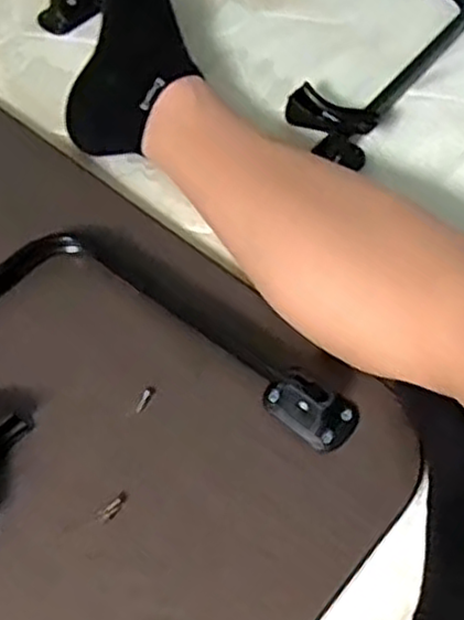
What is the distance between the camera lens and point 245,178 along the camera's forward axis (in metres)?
0.52

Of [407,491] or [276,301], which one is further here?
[276,301]

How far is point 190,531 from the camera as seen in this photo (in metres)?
0.45

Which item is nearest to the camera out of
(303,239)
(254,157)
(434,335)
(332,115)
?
(434,335)

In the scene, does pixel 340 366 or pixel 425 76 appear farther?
pixel 425 76

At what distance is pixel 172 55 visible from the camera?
625 millimetres

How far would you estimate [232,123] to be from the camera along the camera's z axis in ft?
1.84

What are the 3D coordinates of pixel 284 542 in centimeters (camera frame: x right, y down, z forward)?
(3.1, 13.6, 44.0)

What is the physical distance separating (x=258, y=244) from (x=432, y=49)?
0.28 meters

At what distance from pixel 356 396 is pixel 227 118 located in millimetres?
230

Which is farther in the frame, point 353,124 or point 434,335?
point 353,124

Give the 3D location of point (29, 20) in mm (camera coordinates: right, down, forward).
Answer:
(-189, -270, 719)

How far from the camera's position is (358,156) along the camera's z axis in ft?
1.98

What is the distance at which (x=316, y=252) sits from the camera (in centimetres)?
46.8

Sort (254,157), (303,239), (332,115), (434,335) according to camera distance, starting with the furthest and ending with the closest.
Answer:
(332,115) → (254,157) → (303,239) → (434,335)

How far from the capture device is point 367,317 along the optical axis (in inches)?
17.43

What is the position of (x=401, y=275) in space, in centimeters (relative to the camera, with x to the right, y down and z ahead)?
(9.8, -2.0, 43.2)

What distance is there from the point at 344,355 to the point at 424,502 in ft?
0.34

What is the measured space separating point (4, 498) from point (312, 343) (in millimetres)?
211

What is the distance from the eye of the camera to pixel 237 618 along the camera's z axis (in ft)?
1.37

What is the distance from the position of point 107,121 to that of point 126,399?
263 millimetres

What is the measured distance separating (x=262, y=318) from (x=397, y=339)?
11.1cm

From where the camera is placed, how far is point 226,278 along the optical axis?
541 millimetres
